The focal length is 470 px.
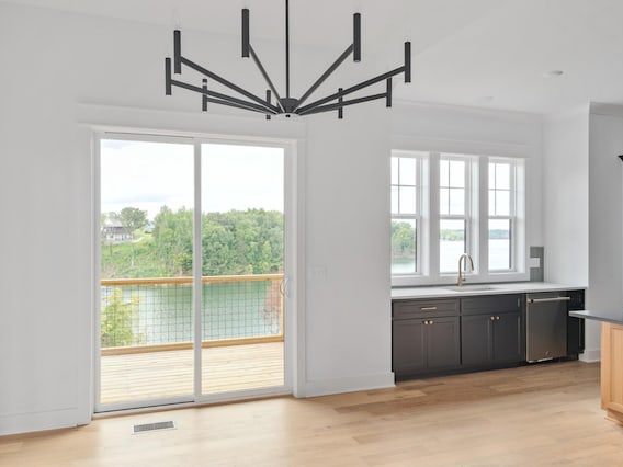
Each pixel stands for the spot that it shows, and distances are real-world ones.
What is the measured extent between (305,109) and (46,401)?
2922 millimetres

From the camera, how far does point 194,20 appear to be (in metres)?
3.66

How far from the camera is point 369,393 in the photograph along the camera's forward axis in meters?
4.33

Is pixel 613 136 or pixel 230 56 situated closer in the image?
pixel 230 56

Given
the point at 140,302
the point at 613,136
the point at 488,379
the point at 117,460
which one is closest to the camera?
the point at 117,460

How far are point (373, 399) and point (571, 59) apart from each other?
3.43 metres

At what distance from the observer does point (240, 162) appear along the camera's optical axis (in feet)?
13.6

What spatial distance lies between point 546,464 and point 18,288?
12.4 ft

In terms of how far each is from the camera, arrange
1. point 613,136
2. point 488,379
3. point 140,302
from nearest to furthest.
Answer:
point 140,302, point 488,379, point 613,136

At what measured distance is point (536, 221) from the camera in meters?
6.22

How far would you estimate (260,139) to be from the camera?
411 centimetres

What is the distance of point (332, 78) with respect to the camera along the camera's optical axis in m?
4.25

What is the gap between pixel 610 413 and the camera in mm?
3750

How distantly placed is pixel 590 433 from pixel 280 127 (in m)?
3.36

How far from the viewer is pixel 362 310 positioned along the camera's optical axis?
14.5ft

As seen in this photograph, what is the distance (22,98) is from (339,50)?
2623mm

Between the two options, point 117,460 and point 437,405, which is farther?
point 437,405

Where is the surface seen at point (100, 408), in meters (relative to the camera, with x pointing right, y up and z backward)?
(-1.69, -1.40, -3.73)

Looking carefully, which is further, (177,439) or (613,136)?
(613,136)

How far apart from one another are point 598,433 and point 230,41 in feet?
13.6

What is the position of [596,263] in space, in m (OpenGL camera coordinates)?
(3.32, -0.35, -5.63)

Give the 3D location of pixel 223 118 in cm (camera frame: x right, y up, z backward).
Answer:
(-74, 96, -393)

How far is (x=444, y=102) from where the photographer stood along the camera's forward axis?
5.53 meters
